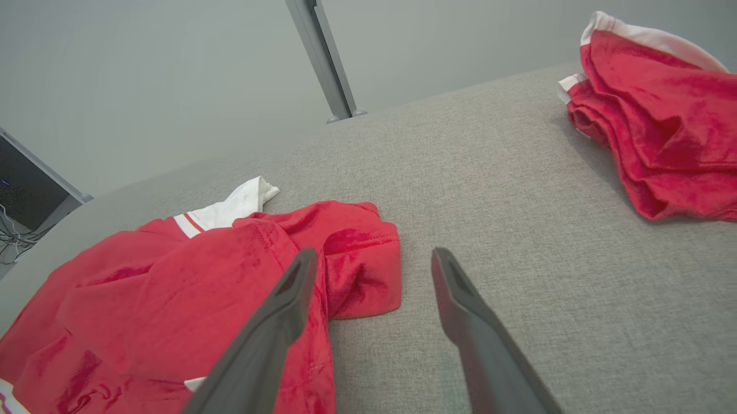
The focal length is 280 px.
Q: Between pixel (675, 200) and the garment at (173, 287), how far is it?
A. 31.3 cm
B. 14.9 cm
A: A.
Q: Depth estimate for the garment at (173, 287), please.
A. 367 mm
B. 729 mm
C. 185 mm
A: C.
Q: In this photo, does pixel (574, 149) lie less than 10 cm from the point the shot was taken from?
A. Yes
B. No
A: B.
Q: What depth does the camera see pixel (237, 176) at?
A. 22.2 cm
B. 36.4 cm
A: B.
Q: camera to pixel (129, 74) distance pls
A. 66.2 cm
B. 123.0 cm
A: A.
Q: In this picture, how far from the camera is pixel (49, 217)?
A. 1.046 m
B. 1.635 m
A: B.
